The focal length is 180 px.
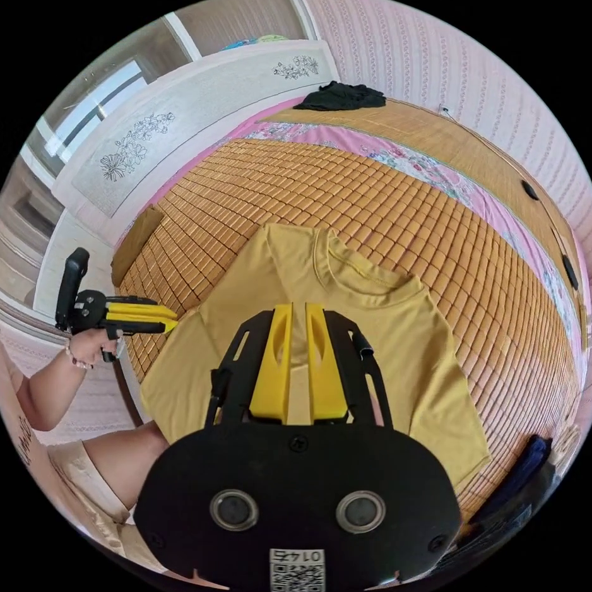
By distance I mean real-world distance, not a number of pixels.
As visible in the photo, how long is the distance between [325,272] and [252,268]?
0.436 feet

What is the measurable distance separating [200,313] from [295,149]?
0.550 meters

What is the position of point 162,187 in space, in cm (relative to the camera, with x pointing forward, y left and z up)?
(62.7, 65.4, 53.4)

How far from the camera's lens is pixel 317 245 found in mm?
302

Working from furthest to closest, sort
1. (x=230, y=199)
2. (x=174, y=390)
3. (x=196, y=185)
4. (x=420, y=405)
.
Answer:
(x=196, y=185) → (x=230, y=199) → (x=174, y=390) → (x=420, y=405)

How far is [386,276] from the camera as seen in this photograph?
0.260 m

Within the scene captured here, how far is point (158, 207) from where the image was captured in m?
0.555

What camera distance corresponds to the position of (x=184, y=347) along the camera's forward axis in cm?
29.7

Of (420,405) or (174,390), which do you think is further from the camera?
(174,390)

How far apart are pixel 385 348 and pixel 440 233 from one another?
253mm

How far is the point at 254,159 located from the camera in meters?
0.487

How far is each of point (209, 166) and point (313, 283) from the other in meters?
0.688

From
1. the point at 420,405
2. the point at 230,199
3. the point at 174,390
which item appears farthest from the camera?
the point at 230,199

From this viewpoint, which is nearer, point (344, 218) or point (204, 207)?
point (344, 218)

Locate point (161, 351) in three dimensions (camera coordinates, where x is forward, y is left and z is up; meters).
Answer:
(0.308, 0.292, -0.116)

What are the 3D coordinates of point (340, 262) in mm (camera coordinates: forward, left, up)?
(284, -73, 55)

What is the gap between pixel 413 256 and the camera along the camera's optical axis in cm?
26.1

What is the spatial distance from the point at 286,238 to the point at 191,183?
1.810ft

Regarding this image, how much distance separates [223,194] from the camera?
1.439 ft

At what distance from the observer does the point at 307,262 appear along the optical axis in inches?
11.74

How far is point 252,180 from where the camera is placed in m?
0.431

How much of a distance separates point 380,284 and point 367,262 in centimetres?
4.4

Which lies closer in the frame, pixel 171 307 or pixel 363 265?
pixel 363 265
